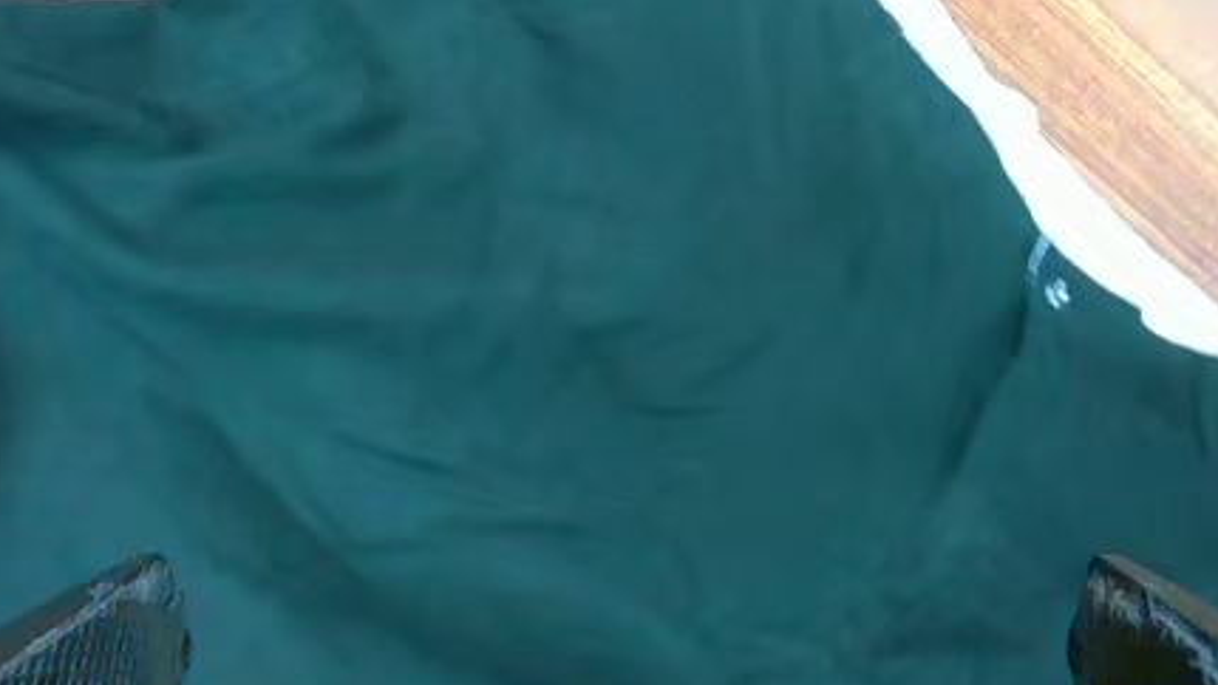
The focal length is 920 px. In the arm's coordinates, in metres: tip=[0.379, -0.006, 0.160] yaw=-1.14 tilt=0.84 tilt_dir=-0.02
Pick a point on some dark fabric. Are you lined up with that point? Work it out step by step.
Dark fabric: pixel (417, 273)
Going straight down, the gripper lands at: (341, 564)
Gap right in the image ~ 0.014 m
Gap up in the image ~ 0.083 m
Image right, in the arm's axes = (cos(yaw), sin(yaw)) = (cos(-1.14), sin(-1.14)) = (0.418, -0.909)
Image up, in the arm's axes = (-sin(yaw), cos(yaw)) = (0.909, 0.418)
Move = gap right * image right + gap up * image up = 0.014 * (0.418, -0.909) + 0.083 * (0.909, 0.418) = (0.081, 0.022) m
New position = tip + move = (0.379, -0.006) + (0.081, 0.022) = (0.460, 0.016) m
Length of the move = sqrt(0.081**2 + 0.022**2) = 0.084 m
Lined up (within 0.02 m)? 0.084 >= 0.02, so no
